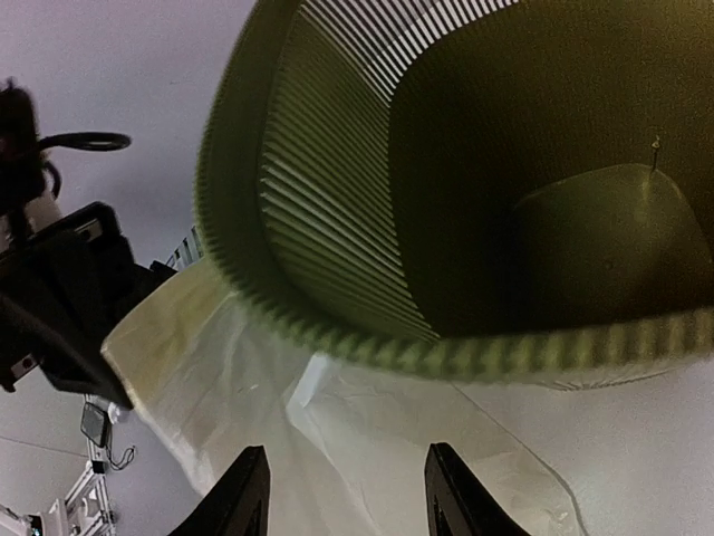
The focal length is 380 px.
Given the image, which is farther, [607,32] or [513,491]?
[513,491]

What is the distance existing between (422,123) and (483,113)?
61mm

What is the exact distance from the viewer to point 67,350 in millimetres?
117

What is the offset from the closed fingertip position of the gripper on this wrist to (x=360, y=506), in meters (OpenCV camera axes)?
(0.012, 0.182, 0.236)

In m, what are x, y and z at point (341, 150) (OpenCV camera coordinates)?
(-0.003, -0.052, 0.162)

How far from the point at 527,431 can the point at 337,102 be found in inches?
11.18

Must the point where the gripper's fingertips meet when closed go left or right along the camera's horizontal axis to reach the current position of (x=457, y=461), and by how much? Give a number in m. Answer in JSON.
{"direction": "right", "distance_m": 0.027}

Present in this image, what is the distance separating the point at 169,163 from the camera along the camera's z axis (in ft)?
1.901

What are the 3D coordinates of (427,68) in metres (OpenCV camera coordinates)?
(0.050, -0.128, 0.219)

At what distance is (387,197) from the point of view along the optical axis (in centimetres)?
18.6

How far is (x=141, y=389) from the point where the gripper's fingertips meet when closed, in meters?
0.077

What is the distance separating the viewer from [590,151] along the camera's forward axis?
0.289 meters

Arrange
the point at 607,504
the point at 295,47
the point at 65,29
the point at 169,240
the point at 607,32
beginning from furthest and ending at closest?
the point at 169,240, the point at 65,29, the point at 607,504, the point at 607,32, the point at 295,47

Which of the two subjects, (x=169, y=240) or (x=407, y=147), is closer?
(x=407, y=147)

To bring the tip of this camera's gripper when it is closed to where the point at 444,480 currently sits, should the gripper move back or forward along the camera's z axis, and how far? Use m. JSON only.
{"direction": "back", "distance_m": 0.019}

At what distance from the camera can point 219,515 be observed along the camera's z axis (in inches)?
2.40

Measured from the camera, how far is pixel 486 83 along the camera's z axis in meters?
0.237

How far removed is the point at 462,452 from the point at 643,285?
0.213 metres

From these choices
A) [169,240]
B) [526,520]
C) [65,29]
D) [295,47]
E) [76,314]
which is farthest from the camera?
[169,240]

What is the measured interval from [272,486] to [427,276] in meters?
0.340

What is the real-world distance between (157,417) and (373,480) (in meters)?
0.279

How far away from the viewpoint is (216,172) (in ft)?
0.344

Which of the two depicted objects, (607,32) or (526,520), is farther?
(526,520)

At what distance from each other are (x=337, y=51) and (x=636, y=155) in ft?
0.944

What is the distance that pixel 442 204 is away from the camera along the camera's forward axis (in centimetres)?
24.6

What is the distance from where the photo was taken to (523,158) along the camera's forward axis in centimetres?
30.0

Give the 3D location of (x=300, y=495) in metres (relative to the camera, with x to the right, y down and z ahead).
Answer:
(-0.053, 0.247, 0.367)
